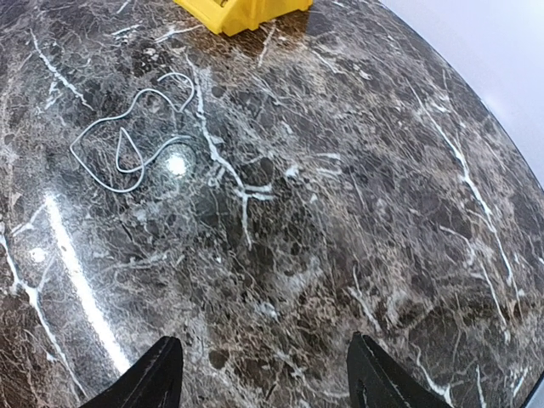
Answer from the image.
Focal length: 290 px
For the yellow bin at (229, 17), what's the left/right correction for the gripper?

left by 1.5 inches

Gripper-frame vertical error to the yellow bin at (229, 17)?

up by 6.0 inches

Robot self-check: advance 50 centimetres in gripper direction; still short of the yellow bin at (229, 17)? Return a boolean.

false

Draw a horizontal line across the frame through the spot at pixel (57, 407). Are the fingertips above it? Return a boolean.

true

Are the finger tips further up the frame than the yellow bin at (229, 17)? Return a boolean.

false

